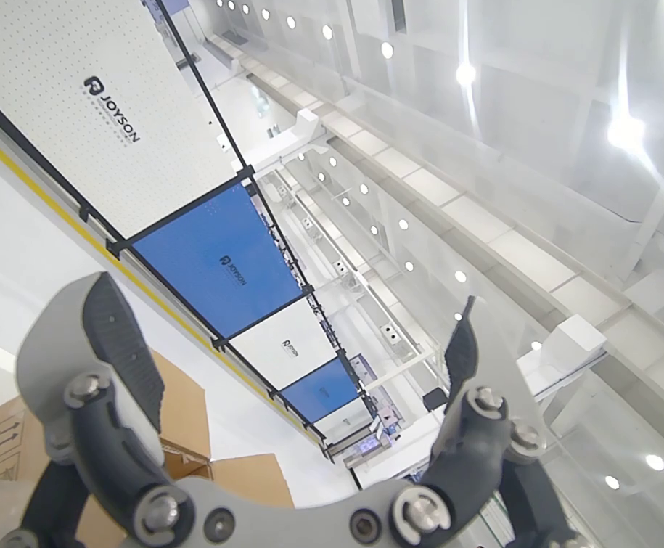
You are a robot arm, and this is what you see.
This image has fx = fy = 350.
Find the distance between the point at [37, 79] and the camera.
About 1.60 m
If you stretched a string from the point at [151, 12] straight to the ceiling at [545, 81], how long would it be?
About 5.16 m
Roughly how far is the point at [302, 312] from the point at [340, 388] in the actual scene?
About 1.88 m
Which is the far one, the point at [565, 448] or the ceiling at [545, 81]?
The point at [565, 448]
